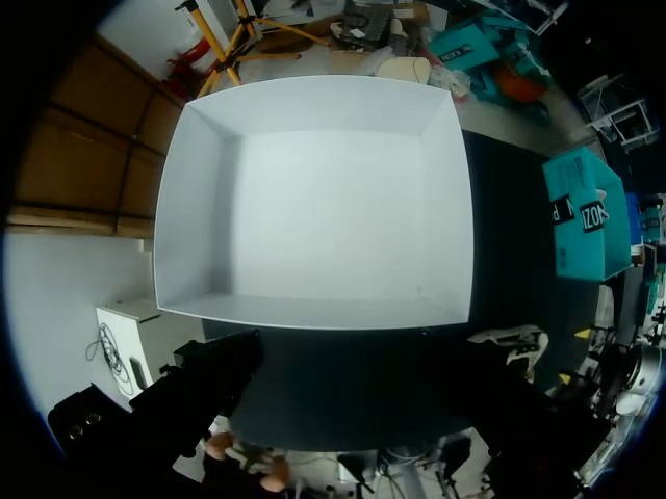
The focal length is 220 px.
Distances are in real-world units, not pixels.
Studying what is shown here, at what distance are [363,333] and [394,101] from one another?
361 millimetres

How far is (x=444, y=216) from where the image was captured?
266 millimetres

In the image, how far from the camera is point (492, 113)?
1.071 m

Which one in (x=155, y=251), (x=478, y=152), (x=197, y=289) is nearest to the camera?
(x=155, y=251)

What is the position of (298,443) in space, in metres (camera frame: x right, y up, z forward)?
(-0.091, -0.415, 0.349)

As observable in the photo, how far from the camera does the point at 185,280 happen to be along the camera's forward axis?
0.893ft

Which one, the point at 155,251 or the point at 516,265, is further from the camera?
the point at 516,265

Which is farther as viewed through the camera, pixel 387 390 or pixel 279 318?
pixel 387 390

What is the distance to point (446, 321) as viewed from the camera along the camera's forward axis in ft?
0.684

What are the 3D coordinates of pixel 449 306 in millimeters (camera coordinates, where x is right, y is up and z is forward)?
(138, -63, 248)

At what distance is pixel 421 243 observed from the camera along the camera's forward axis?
343mm

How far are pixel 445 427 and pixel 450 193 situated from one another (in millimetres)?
496

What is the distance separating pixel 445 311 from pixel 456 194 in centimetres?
14.5

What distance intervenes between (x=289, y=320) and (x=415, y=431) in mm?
407

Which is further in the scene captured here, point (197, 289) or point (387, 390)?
point (387, 390)

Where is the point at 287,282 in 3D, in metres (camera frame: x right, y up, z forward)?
(-0.083, -0.042, 0.345)

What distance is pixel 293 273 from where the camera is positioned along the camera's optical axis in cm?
34.4

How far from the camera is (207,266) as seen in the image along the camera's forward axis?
334 millimetres

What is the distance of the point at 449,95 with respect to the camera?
203mm

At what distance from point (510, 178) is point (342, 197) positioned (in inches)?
14.48

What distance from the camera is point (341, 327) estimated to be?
0.206 meters

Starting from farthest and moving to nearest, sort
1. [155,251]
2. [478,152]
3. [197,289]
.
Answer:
[478,152], [197,289], [155,251]

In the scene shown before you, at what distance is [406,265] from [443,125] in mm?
224
